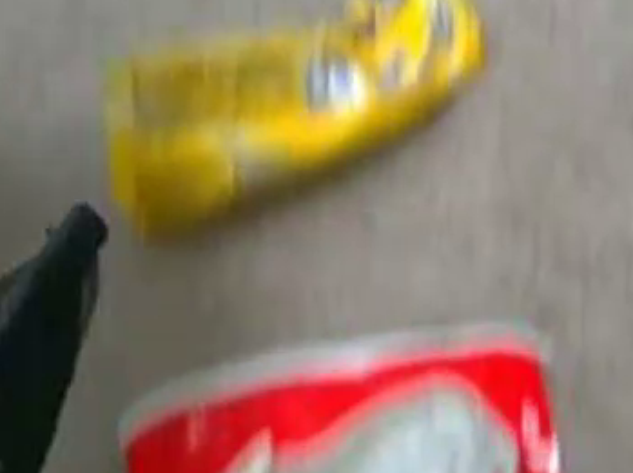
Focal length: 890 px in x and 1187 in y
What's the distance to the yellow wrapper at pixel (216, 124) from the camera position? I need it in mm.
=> 359 millimetres
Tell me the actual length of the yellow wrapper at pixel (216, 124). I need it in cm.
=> 17.5 centimetres
